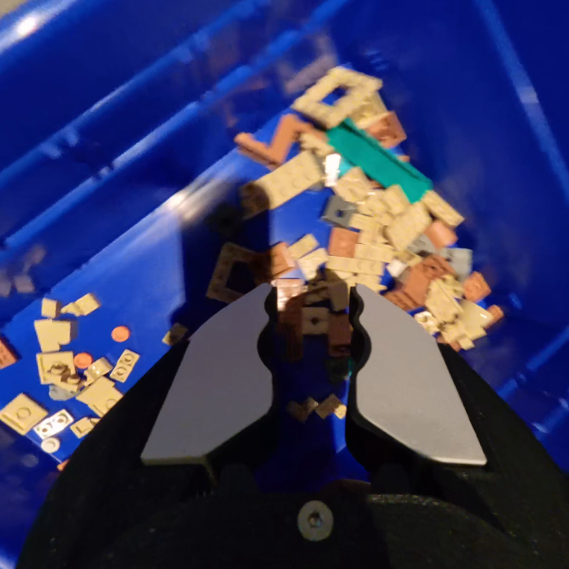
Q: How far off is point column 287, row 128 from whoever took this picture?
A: 6.3 inches.
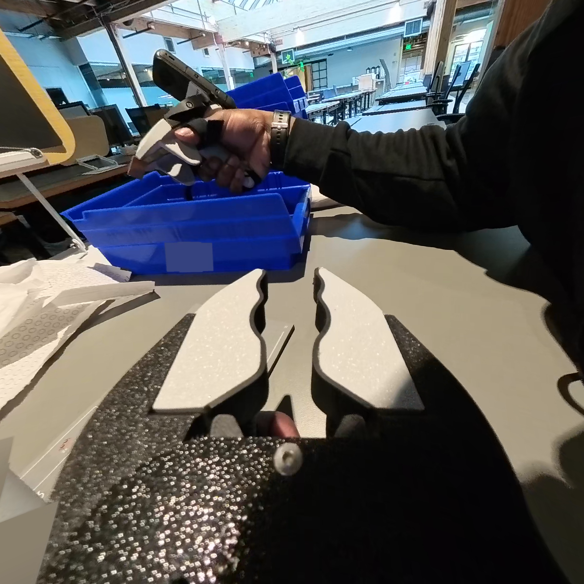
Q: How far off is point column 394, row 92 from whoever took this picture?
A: 163.0 inches.
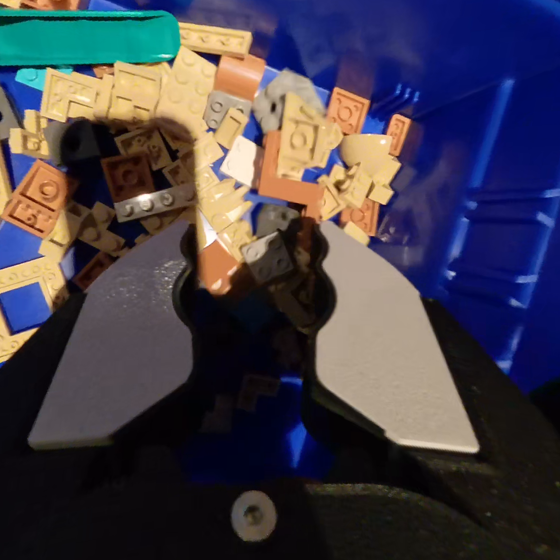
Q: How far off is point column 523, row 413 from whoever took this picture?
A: 2.9 inches.
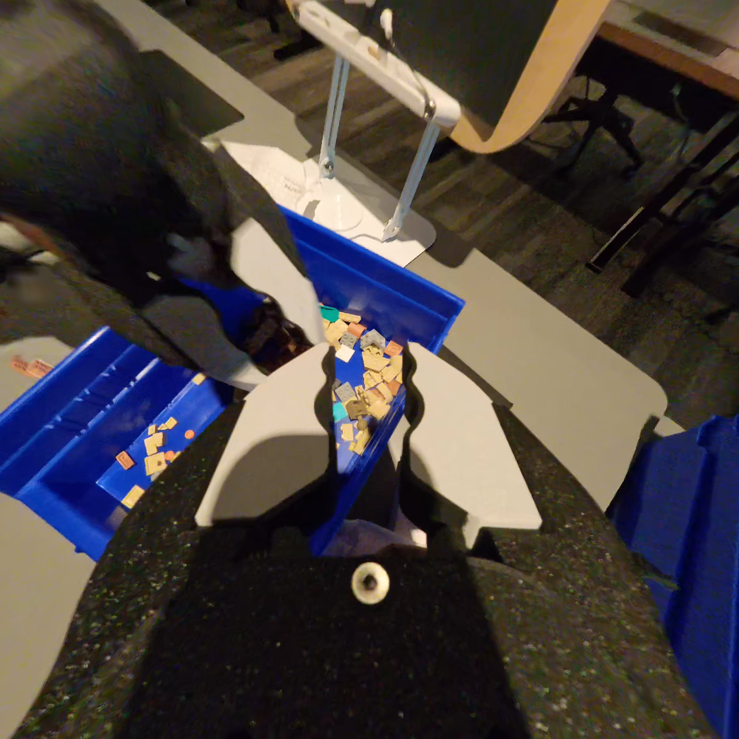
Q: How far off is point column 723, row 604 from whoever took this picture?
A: 6.9 inches.
